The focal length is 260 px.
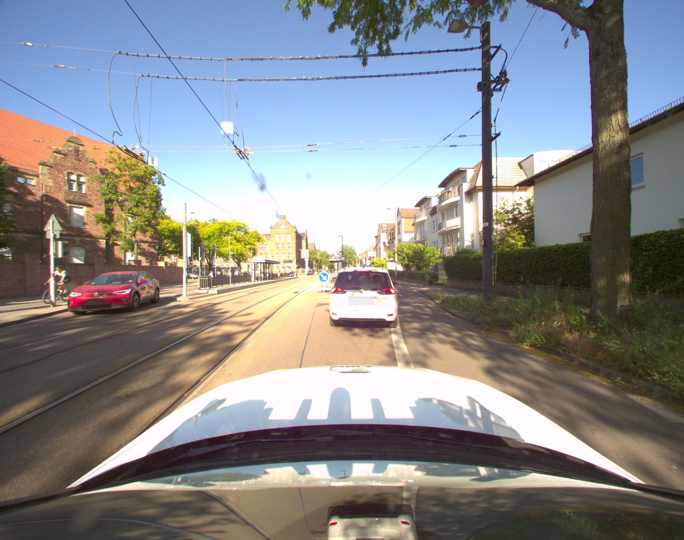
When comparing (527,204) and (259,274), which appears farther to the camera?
(259,274)

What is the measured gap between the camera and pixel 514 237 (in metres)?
18.9

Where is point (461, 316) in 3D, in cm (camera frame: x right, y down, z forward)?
(371, 153, 825)

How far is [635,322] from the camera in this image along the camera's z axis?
4387mm

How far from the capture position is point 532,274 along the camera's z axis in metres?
10.7

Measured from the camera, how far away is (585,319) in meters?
4.90

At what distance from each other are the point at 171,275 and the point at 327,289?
80.4ft

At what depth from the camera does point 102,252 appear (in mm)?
32595

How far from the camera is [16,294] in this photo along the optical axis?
47.8 feet

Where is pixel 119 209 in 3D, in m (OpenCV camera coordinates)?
(-30.71, -7.92, 34.64)

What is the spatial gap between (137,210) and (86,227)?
7391 mm

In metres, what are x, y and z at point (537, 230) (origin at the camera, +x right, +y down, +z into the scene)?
(12.48, -2.45, 16.77)

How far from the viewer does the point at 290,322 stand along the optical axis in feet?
24.7

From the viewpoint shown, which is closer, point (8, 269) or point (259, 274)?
point (8, 269)

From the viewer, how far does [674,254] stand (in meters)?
6.32

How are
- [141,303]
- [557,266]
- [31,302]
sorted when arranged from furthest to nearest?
[31,302] > [141,303] > [557,266]

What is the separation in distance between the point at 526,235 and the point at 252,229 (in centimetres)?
5275

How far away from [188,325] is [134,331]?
123 centimetres

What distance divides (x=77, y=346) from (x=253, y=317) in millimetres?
4079

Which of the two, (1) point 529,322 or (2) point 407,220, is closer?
(1) point 529,322

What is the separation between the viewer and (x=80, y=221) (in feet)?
102

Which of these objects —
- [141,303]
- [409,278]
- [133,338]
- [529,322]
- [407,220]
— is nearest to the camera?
[529,322]

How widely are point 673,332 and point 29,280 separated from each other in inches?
1036
